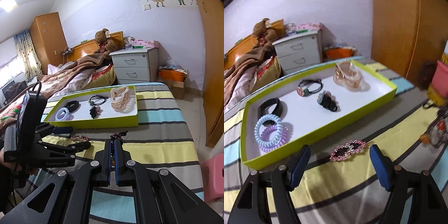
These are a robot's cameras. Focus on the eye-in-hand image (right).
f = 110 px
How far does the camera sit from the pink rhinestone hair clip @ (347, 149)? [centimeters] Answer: ~12.6cm
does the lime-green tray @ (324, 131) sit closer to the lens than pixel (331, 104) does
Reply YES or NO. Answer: YES
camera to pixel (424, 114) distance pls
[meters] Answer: ~0.160m
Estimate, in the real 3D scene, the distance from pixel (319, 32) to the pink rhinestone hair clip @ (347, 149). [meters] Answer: ~1.040m
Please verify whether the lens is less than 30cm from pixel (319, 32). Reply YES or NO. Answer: NO
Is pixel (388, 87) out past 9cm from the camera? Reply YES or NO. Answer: YES
